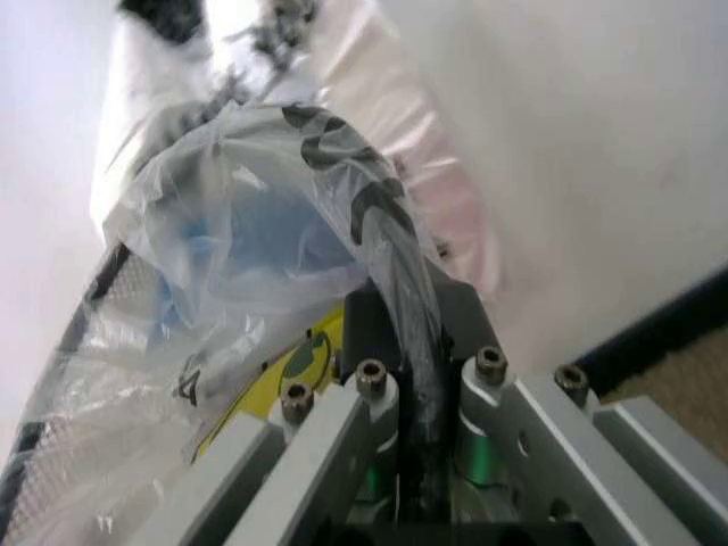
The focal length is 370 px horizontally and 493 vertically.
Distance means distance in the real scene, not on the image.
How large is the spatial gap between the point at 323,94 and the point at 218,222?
0.680ft

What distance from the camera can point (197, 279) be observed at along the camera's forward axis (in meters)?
0.177

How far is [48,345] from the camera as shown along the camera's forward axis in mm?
518

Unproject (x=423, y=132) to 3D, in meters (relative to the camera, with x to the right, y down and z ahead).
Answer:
(0.053, -0.088, 0.304)

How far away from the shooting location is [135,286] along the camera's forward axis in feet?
0.626

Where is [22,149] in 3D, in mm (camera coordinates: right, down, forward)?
(-395, -110, 430)

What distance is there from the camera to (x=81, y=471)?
0.179 m

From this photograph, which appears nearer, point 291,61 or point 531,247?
point 291,61

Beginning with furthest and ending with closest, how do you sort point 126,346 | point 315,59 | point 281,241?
point 315,59, point 126,346, point 281,241

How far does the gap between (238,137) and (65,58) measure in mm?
381

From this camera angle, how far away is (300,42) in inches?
12.90

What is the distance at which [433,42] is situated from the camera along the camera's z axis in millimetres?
355

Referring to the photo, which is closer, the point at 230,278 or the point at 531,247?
the point at 230,278

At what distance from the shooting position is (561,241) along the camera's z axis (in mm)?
400

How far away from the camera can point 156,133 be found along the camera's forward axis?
0.361 meters

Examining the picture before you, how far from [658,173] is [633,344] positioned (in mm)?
146

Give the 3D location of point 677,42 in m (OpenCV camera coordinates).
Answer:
(0.293, -0.161, 0.337)

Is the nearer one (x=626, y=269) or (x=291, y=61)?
(x=291, y=61)

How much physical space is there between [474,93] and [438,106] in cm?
3.6

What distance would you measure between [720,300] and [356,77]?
0.428 meters

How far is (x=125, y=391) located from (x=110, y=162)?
244 millimetres

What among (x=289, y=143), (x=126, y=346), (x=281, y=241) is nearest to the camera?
(x=289, y=143)

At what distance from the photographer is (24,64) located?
0.399m
